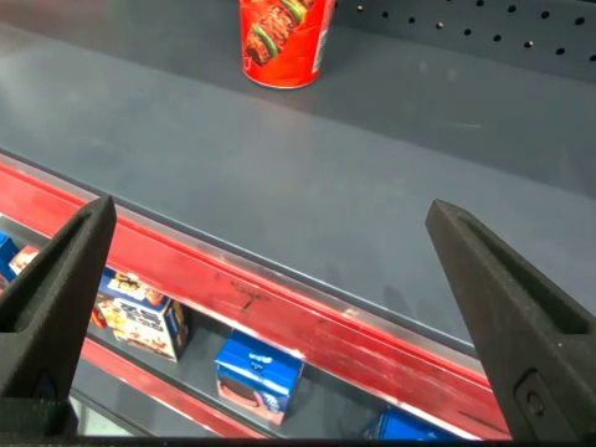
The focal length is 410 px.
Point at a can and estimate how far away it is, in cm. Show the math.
Pixel: (284, 24)
Opposite edges: (242, 44), (324, 44)
Span in the image = 324 − 242 = 82 px
True span ≈ 6.3 cm
Distance = focal length × true span ÷ span in the image = 410 × 6.3 ÷ 82 = 31.5 cm
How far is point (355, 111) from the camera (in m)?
0.311
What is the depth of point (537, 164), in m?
0.276
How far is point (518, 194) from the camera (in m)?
0.259
